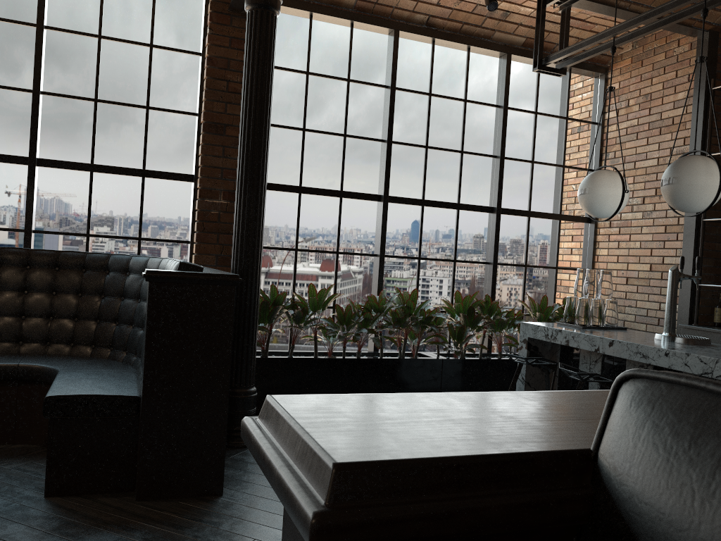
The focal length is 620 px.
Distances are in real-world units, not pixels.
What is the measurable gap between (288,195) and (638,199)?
343 centimetres

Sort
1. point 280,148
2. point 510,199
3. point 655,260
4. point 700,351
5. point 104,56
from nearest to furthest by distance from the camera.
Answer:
1. point 700,351
2. point 104,56
3. point 280,148
4. point 655,260
5. point 510,199

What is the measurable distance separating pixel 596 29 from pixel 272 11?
3559 mm

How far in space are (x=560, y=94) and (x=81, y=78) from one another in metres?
4.60

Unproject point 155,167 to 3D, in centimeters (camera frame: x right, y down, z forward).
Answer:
(-169, -85, 515)

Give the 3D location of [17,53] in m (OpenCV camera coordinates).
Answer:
(-2.62, -1.65, 4.77)

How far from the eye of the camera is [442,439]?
0.38 m

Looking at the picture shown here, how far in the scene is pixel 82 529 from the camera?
2763 millimetres

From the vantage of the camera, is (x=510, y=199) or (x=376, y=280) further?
(x=510, y=199)

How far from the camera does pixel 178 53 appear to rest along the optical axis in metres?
5.18

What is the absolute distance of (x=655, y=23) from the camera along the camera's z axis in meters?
4.11

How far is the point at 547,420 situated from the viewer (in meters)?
0.44

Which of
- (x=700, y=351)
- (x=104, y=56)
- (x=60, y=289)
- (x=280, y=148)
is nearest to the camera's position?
(x=700, y=351)

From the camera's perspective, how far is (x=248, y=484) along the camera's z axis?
3426 mm

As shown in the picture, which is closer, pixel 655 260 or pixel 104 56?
pixel 104 56

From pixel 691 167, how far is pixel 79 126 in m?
4.37

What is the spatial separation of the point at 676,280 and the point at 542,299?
2.33 metres

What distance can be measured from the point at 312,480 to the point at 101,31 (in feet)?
17.8

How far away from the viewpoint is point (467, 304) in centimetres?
570

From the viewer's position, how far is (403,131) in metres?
5.92

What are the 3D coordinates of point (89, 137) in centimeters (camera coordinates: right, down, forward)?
(-215, -106, 496)

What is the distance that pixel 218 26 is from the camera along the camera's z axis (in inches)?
200

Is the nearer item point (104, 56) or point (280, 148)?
point (104, 56)
